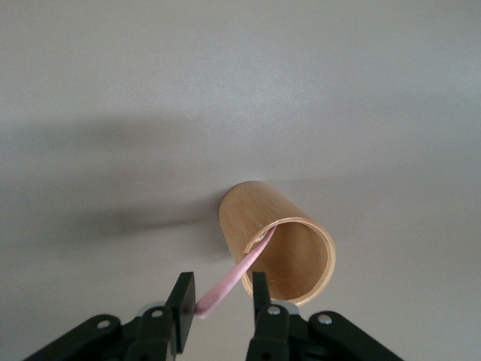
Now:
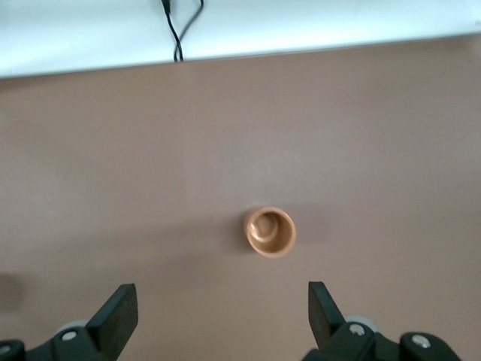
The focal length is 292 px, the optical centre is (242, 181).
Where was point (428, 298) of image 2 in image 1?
[458, 308]
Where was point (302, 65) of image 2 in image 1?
out of view
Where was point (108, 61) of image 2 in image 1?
out of view
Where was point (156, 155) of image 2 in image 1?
[33, 78]
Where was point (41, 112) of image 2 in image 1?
out of view
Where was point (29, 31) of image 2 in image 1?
out of view
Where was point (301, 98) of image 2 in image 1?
out of view
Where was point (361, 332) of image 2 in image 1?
on the gripper
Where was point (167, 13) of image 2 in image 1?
out of view
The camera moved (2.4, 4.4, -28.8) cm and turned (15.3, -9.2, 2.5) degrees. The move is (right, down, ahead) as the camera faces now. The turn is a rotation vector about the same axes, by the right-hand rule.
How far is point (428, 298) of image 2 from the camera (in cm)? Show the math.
Match in image 1: (458, 308)
Lens distortion: small
With the camera's turn undone = (458, 308) rotated by (-15.3, 9.2, -2.5) degrees = (606, 436)
Parallax in x = 606 − 428 = 178 px
Pixels from centre = 606 − 242 = 364 px
Depth = (focal length × move right − pixels from centre × move ahead) / parallax = (292 × 2.4 − 364 × (-28.8)) / 178 = (700.8 − (-10483.2)) / 178 = 11184 / 178 = 62.8 cm
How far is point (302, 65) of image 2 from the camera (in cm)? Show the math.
Match in image 1: out of view, so can't triangulate
Estimated depth ≈ 63.0 cm
